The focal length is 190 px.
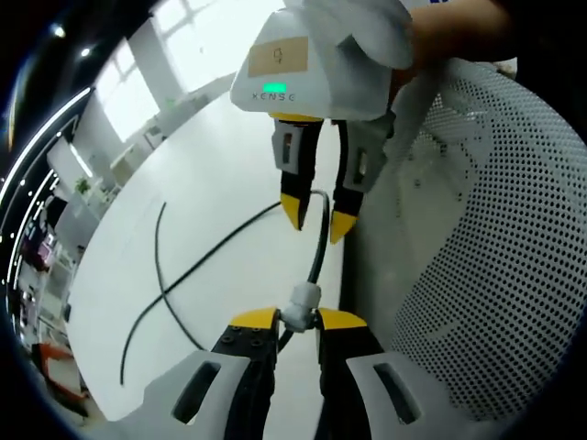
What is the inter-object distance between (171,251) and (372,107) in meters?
0.398

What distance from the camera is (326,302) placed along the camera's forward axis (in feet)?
0.676

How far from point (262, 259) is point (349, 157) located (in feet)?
0.631

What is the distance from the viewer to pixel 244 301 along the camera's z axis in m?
0.232

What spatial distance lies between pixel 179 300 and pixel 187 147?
71.0 cm

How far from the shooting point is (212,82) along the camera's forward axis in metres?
1.994

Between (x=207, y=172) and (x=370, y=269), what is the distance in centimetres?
46.3

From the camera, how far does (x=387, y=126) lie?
0.097 meters

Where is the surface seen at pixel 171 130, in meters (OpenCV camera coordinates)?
(-0.984, -0.715, 1.168)

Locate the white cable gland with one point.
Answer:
[302, 297]

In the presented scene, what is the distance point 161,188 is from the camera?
53.2cm

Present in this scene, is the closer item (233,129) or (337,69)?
(337,69)

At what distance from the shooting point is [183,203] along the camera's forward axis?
41.9 centimetres

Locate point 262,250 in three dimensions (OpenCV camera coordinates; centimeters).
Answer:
(-4.8, 4.2, 27.6)

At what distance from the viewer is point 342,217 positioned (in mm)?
155

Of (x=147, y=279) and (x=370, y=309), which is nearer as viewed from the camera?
(x=370, y=309)

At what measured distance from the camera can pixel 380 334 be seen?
169 mm
